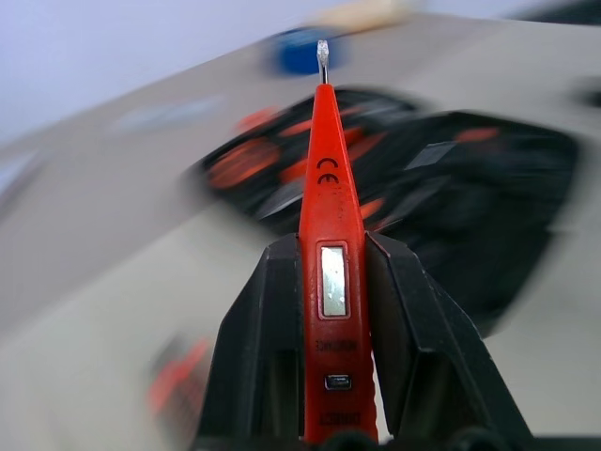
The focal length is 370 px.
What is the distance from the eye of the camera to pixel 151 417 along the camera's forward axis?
0.658 feet

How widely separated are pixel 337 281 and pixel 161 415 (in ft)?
0.564

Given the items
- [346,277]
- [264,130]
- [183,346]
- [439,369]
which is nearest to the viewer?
[439,369]

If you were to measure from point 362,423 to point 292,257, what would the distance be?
0.037 m

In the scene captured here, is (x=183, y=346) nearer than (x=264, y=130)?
Yes

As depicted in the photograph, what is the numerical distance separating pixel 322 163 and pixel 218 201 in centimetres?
26.6

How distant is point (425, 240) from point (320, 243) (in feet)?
0.616

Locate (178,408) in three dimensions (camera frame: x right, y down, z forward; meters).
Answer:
(-0.067, 0.101, 0.202)

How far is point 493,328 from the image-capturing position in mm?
211

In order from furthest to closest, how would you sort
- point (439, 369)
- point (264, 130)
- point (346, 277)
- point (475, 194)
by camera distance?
point (264, 130), point (475, 194), point (346, 277), point (439, 369)

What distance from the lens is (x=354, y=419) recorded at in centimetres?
7.6

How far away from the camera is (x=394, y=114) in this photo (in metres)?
0.383

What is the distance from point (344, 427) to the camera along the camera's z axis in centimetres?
7.6

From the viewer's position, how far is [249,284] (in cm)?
7.7

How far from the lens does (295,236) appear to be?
0.095 meters

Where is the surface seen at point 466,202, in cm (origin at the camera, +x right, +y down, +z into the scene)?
(12.3, -1.7, 27.7)

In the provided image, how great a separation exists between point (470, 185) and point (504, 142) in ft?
0.238

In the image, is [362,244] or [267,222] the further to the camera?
[267,222]

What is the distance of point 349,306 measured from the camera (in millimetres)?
81

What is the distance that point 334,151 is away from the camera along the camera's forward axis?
0.327 ft

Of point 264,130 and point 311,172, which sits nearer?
point 311,172

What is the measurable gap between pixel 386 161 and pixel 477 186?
7.8 centimetres

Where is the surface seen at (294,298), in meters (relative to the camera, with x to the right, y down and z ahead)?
(-0.001, 0.014, 0.069)
